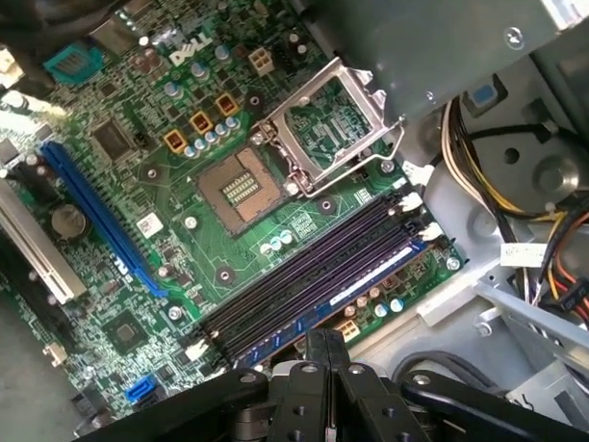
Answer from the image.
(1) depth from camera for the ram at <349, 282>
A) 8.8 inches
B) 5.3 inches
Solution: A
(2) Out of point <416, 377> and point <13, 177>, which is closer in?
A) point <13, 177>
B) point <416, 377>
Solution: B
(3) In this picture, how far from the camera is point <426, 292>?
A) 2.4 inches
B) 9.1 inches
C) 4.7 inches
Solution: B
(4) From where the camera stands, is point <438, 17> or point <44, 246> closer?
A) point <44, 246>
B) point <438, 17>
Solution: B
